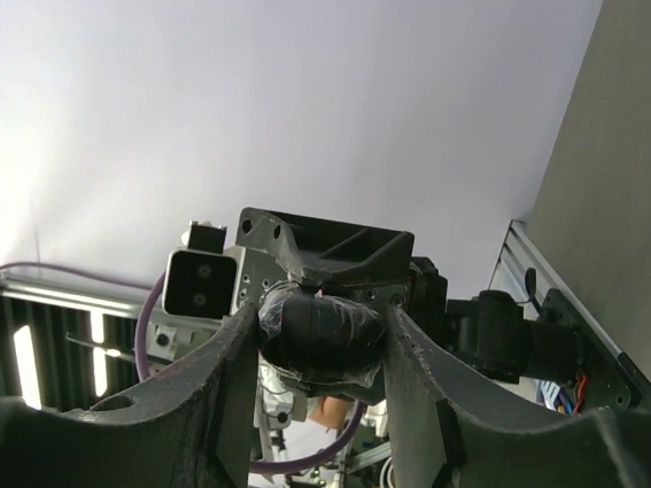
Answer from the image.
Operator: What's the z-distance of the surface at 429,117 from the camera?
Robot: 0.683 metres
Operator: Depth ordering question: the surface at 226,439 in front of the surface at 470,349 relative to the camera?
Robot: yep
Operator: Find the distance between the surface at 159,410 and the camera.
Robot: 0.067 metres
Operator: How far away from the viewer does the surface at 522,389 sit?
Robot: 0.598 metres
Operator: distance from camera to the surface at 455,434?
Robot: 0.069 metres
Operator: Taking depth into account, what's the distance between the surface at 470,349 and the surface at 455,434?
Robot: 0.394 metres
